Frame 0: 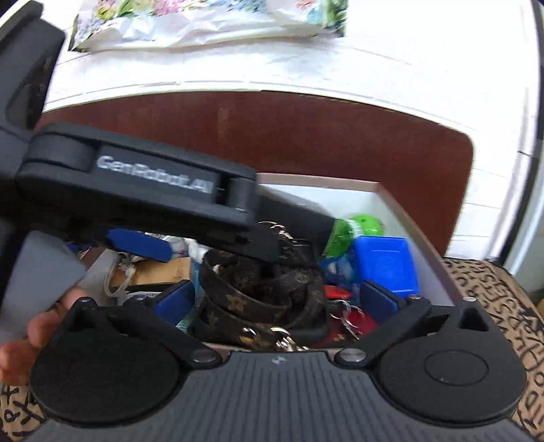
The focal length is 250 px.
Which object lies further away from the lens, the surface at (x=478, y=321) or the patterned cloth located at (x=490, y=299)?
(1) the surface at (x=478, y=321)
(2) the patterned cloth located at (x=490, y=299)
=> 2
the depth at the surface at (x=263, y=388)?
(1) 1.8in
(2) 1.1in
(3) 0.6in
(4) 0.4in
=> 1
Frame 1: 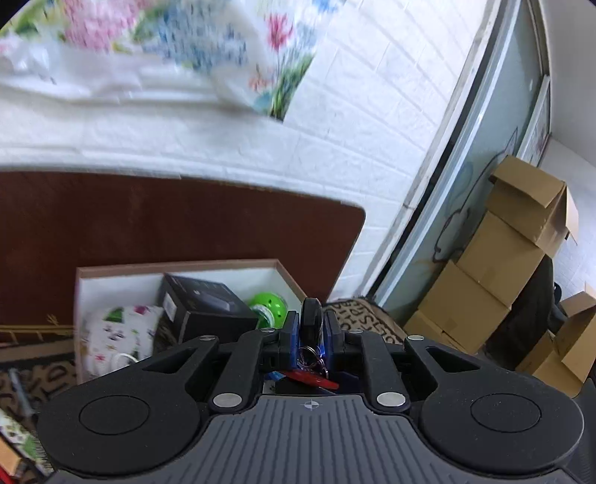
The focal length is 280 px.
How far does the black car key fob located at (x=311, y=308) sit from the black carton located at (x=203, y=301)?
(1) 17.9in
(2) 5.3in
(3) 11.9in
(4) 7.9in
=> 4
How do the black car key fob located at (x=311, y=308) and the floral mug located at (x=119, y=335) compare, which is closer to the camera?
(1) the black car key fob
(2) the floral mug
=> 1
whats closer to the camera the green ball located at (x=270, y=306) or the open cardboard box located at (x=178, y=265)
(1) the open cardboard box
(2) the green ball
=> 1
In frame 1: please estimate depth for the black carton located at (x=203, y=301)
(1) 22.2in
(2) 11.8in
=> 2
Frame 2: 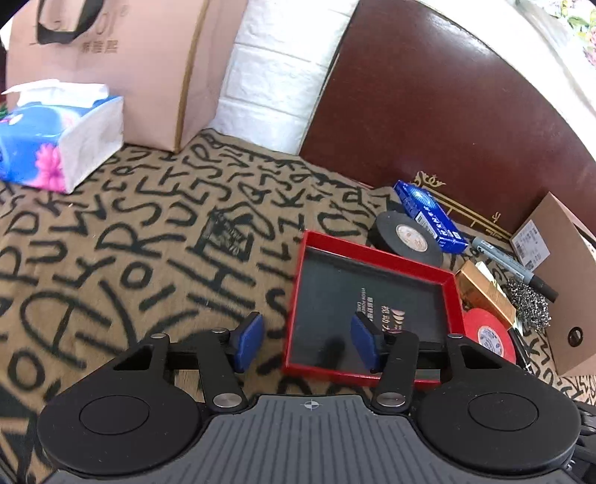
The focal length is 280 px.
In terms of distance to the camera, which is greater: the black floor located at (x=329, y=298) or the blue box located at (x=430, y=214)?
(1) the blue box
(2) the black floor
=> 1
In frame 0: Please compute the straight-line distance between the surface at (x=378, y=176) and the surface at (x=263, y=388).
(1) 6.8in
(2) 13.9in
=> 2
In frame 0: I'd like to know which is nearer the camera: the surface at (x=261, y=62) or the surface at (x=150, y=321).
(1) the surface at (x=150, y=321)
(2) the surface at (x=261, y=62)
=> 1
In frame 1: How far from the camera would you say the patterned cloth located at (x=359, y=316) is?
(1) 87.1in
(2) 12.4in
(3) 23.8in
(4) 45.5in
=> 3
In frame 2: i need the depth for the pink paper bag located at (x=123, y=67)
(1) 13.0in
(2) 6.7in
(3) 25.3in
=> 2
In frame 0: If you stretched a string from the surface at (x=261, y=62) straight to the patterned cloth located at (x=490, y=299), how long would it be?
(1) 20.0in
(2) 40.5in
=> 1
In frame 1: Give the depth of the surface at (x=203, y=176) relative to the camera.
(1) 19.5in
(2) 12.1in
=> 2
